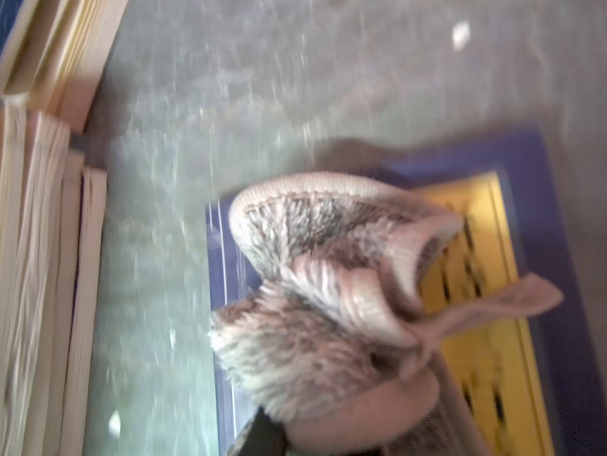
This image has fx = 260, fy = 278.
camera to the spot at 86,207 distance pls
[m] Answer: ~0.16 metres
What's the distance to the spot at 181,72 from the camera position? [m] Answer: ~0.16 metres
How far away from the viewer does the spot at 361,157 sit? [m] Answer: ~0.11 metres
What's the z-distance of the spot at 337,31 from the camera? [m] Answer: ~0.12 metres
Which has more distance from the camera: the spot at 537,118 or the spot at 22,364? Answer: The spot at 22,364
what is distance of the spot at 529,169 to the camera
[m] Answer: ~0.09 metres
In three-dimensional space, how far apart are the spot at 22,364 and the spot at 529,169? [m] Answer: ~0.23 metres
